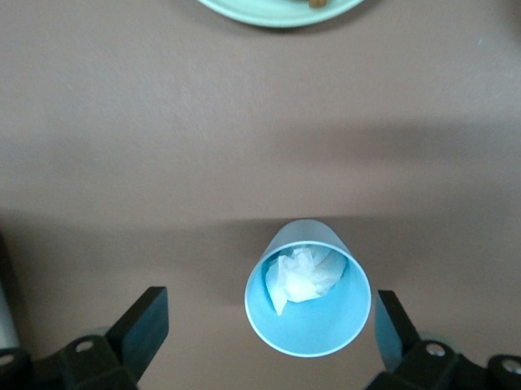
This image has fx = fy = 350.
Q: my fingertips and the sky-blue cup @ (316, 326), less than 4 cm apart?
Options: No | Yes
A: No
